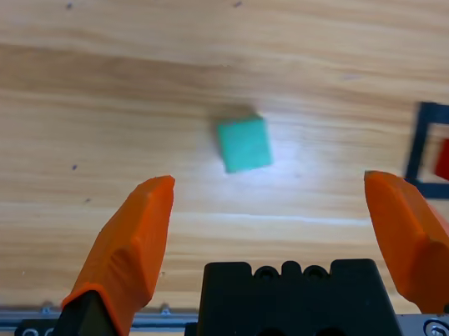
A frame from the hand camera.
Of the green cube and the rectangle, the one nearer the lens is the green cube.
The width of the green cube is 4.2 cm.
